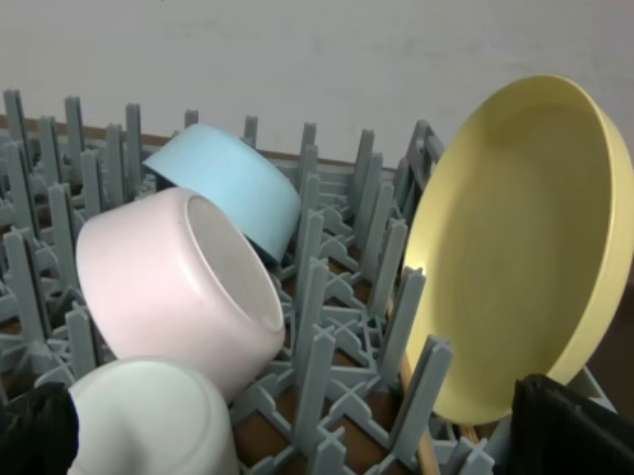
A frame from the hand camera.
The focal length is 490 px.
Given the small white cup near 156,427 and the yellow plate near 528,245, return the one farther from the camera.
yellow plate
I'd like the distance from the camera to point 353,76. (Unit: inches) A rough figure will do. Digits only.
22
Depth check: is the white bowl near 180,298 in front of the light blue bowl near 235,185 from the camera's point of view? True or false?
True
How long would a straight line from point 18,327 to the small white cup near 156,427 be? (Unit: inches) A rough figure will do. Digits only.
9
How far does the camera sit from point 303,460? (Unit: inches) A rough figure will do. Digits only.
10
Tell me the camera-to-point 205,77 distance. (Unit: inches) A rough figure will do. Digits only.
22
